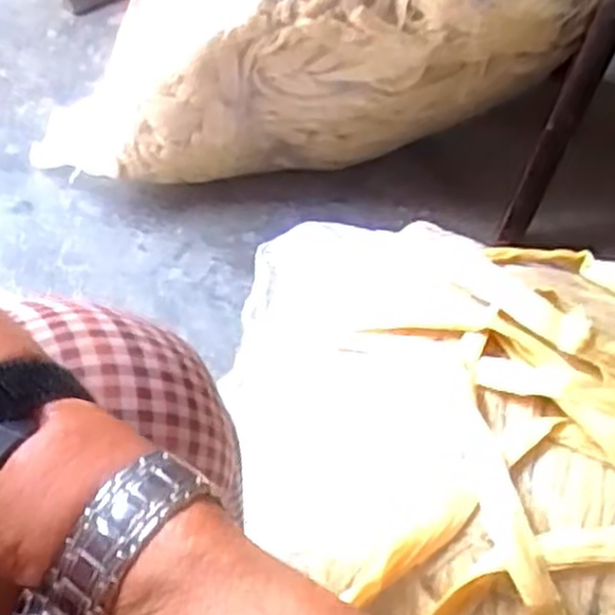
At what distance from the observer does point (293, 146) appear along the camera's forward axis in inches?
37.39

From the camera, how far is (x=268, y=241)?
0.945 meters

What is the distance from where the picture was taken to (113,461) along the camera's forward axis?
203mm

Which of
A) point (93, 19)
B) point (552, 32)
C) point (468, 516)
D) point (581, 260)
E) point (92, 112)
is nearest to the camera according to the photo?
point (468, 516)

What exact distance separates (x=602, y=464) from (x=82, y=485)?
41.6cm

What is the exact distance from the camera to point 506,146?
3.754ft

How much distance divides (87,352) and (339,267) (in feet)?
2.090

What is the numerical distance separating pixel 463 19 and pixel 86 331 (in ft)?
2.177

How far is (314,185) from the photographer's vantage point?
1.036 metres

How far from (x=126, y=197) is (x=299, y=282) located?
24.0 centimetres

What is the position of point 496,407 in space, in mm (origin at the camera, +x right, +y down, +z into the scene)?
(120, 67, 573)

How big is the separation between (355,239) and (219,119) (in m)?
0.193

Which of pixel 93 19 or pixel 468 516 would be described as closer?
pixel 468 516

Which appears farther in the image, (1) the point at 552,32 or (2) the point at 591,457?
(1) the point at 552,32

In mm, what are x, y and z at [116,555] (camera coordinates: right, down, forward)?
(-45, 59, 190)

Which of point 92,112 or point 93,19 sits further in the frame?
point 93,19

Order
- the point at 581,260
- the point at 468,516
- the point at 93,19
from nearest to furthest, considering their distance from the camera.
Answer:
the point at 468,516 < the point at 581,260 < the point at 93,19

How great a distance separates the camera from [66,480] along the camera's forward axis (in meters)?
0.198

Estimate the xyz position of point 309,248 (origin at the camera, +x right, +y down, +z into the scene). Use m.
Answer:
(-0.002, -0.062, 0.925)

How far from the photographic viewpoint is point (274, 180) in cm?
102.8

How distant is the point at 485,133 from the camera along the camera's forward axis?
1126mm

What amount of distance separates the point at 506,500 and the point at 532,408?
0.066 metres

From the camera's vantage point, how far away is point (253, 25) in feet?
2.760
